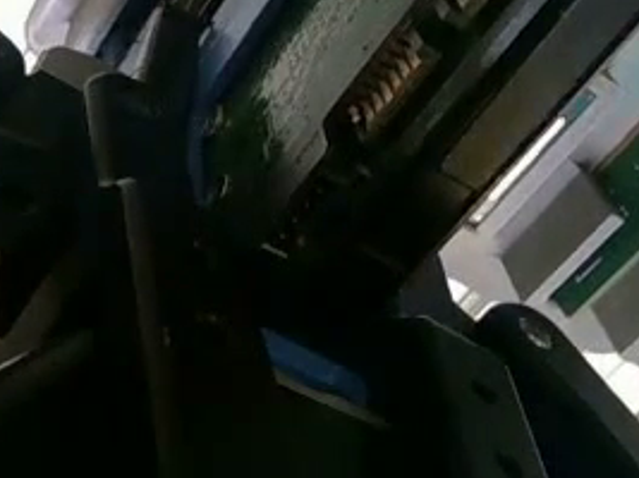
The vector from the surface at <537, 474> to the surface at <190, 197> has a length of 1.7 in.
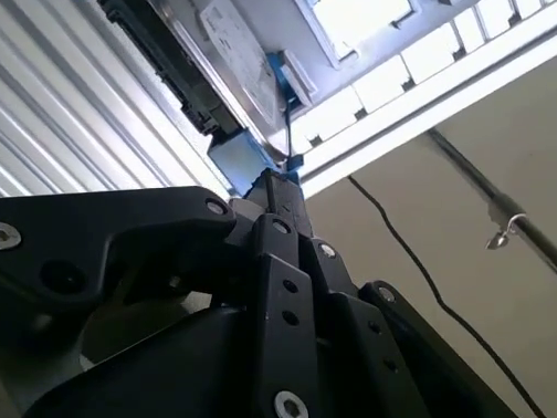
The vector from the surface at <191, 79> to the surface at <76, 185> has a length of 9.3 in.
